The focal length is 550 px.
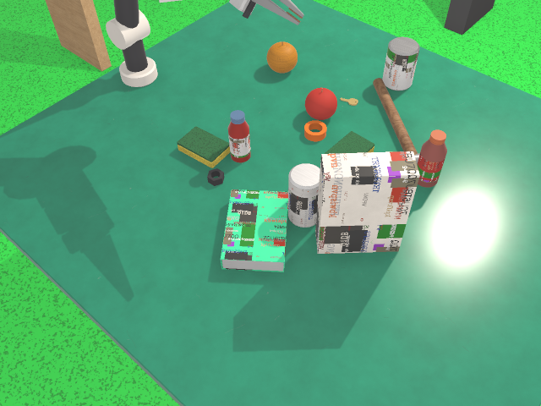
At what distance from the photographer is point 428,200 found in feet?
3.722

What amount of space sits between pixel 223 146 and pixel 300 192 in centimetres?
27.5

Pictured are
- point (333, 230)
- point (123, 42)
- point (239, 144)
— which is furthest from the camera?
point (123, 42)

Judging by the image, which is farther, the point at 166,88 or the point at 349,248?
the point at 166,88

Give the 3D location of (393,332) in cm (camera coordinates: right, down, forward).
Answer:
(21.2, 22.3, 94.5)

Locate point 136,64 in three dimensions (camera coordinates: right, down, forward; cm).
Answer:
(-33.2, -34.2, 135.9)

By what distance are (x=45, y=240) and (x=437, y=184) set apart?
0.810 meters

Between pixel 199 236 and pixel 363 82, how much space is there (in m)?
0.610

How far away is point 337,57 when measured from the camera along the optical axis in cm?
145.8

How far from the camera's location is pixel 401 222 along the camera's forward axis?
98.5cm

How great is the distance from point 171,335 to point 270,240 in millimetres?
248

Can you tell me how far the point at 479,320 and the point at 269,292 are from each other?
0.372 m

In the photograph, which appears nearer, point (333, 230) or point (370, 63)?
point (333, 230)

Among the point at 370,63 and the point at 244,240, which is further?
the point at 370,63

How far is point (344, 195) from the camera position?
3.030 ft

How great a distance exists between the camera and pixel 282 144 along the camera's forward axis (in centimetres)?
125.0

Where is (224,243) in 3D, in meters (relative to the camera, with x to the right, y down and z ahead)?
(-0.087, 0.075, 1.032)

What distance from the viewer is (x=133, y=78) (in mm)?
1365

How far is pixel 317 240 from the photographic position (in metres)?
1.049

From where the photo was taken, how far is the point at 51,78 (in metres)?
2.586

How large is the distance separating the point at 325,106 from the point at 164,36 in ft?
5.880

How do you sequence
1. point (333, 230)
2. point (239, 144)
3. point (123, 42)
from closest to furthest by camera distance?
1. point (333, 230)
2. point (239, 144)
3. point (123, 42)

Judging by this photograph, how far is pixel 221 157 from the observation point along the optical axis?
3.972 feet
